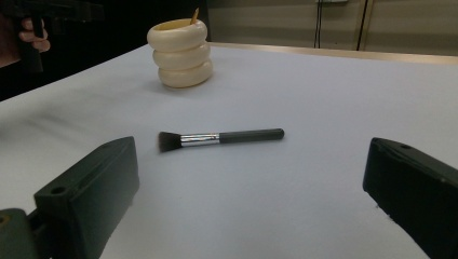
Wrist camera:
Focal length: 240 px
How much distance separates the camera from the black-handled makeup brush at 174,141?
About 275mm
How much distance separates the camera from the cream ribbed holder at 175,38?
About 362mm
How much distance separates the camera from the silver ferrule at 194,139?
About 274mm
